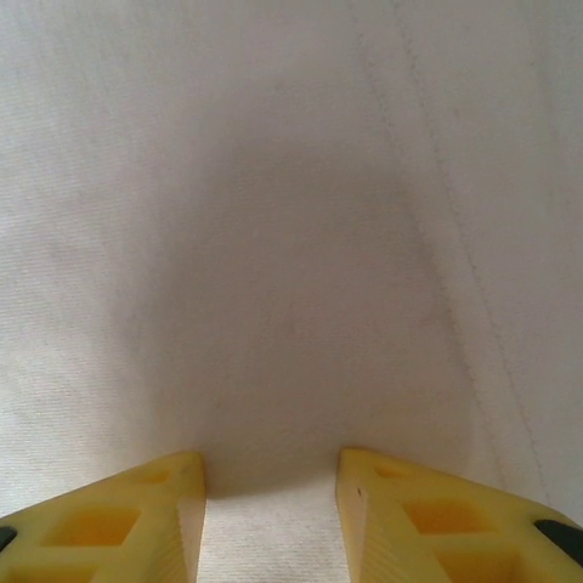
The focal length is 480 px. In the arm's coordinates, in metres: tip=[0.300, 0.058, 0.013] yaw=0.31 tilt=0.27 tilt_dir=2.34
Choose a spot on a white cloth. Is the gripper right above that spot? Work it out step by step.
White cloth: pixel (267, 236)
Spot straight below the gripper: (274, 466)
Error right in the picture ≈ 0.000 m
Error up in the picture ≈ 0.046 m
Picture right, in the arm's axes = (cos(yaw), sin(yaw)) = (cos(0.31), sin(0.31)) = (0.952, 0.305)
Picture up, in the arm's axes = (-sin(yaw), cos(yaw)) = (-0.305, 0.952)
Move = error right × picture right + error up × picture up = 0.000 × (0.952, 0.305) + 0.046 × (-0.305, 0.952) = (-0.014, 0.044) m
Target = tip + move = (0.300, 0.058) + (-0.014, 0.044) = (0.286, 0.102) m
Distance to move = √((-0.014)² + 0.044²) = 0.046 m
Lined up (within 0.02 m)? 0.046 ≥ 0.02, so no
